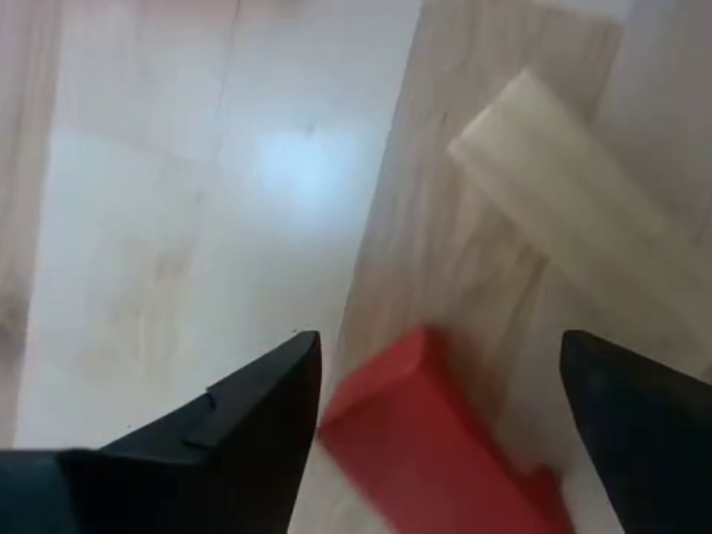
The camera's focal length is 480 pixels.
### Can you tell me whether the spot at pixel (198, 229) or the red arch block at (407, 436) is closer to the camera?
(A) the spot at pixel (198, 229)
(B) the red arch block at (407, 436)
B

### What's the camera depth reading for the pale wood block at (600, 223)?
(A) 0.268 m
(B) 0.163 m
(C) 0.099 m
C

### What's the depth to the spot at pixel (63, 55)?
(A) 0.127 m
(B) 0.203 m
A

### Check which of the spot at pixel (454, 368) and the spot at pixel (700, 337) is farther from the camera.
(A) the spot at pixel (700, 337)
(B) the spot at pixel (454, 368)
B

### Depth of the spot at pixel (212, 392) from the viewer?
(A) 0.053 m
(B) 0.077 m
B

